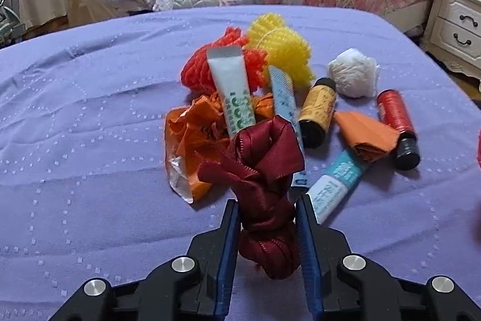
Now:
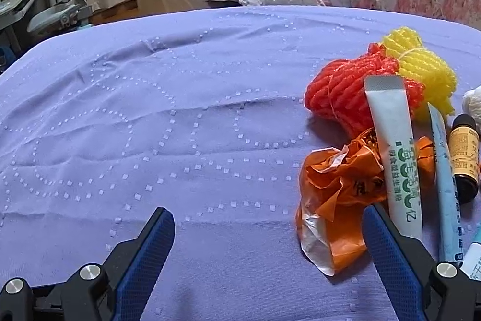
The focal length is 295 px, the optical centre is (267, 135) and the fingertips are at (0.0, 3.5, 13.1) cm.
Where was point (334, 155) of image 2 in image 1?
[186, 109]
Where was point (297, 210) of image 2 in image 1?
[165, 156]
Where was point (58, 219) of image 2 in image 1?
out of view
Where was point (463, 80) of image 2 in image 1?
[335, 53]
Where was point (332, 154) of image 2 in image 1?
[185, 109]
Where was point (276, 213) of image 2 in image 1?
[154, 162]
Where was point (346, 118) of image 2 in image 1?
[209, 88]
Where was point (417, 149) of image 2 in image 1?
[255, 100]
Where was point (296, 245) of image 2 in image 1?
[167, 183]
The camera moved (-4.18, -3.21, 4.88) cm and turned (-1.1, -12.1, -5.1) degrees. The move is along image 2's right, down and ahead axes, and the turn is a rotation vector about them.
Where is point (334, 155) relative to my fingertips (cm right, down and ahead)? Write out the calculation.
Match in image 1: (186, 109)
Lens distortion: small
Corrected for the turn = (186, 109) rotated by (1.1, 12.1, 5.1) degrees = (253, 100)
Parallax in x = 253 − 334 = -81 px
Pixels from centre = 253 − 267 = -14 px
Depth = (focal length × move right − pixels from centre × move ahead) / parallax = (295 × (-4.18) − (-14) × 4.88) / (-81) = (-1233.1 − (-68.32)) / (-81) = -1164.78 / (-81) = 14.4 cm
Right of the camera = (x − centre x) × depth / focal length = (334 − 267) × 14.4 / 295 = 3.3 cm
Down from the camera = (y − centre y) × depth / focal length = (155 − 135) × 14.4 / 295 = 1.0 cm
Offset = (right, down, depth) − fingertips = (3.3, 1.0, 14.4) − (0.0, 3.5, 13.1) = (3.3, -2.5, 1.3) cm
Between the fingers? no
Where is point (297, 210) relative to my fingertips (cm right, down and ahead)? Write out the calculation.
Match in image 1: (165, 156)
Lens distortion: too large to triangulate
Depth by eye ≈ 14.5 cm
Right of the camera = (x − centre x) × depth / focal length = (297 − 267) × 14.5 / 295 = 1.5 cm
Down from the camera = (y − centre y) × depth / focal length = (210 − 135) × 14.5 / 295 = 3.7 cm
Offset = (right, down, depth) − fingertips = (1.5, 3.7, 14.5) − (0.0, 3.5, 13.1) = (1.5, 0.2, 1.4) cm
Between the fingers? maybe
